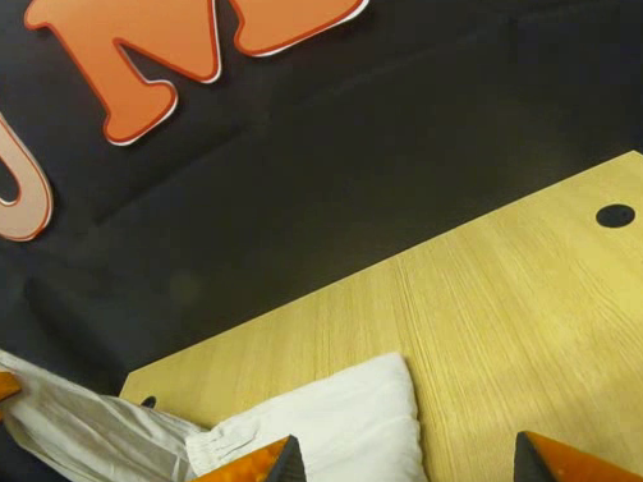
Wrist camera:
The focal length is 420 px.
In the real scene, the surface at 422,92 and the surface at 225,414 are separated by 60.1 cm, point to point.
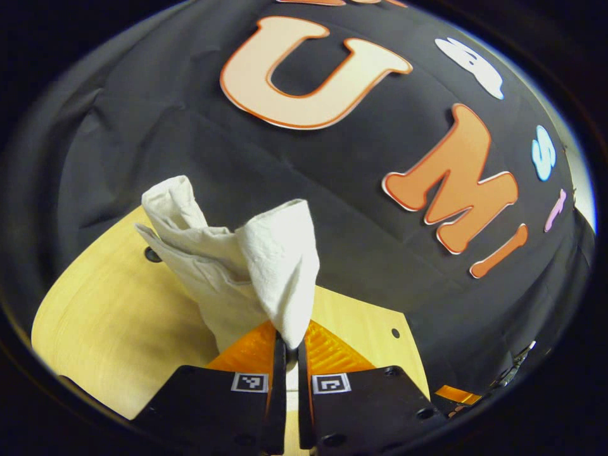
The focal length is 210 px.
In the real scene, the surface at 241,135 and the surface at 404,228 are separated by 42.2 cm, point to point.
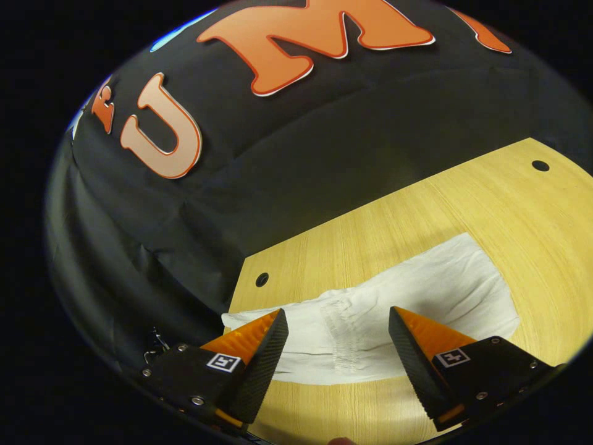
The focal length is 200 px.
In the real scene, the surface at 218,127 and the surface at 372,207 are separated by 47.6 cm, point to point.
